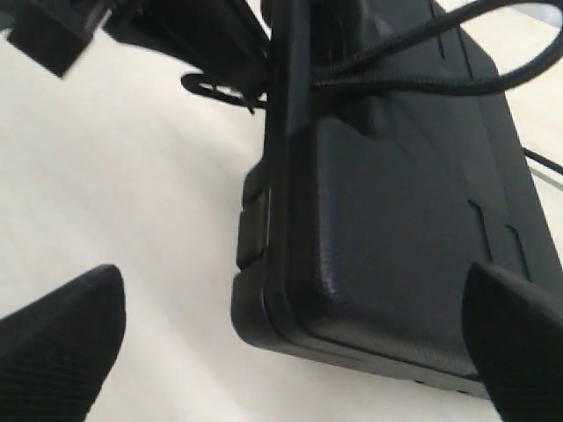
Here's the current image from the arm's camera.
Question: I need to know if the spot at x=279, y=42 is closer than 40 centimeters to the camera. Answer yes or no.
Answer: Yes

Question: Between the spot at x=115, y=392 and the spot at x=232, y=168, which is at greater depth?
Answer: spot at x=232, y=168

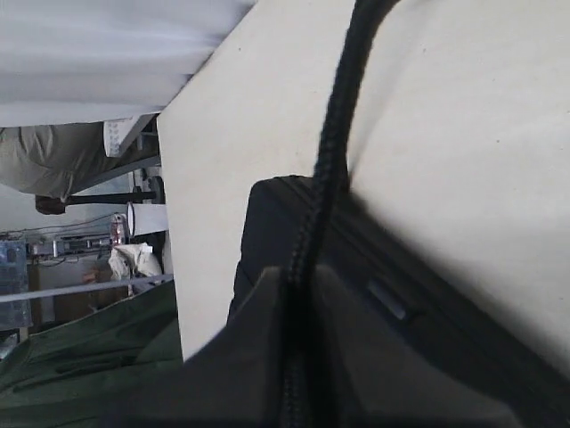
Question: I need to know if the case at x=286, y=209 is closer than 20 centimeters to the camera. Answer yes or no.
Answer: No

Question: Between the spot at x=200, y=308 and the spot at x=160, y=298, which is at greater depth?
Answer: spot at x=160, y=298

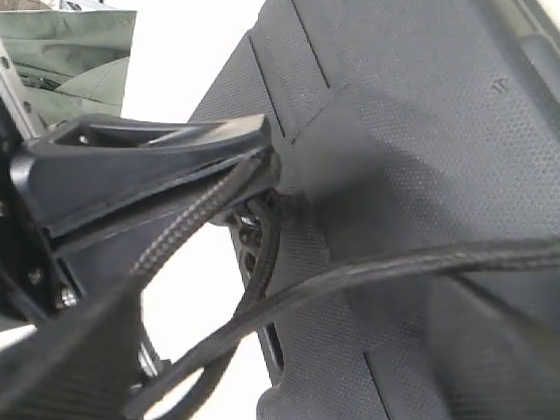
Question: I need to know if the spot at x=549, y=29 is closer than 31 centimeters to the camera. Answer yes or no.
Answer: Yes

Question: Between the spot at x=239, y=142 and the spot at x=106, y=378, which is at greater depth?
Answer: spot at x=239, y=142

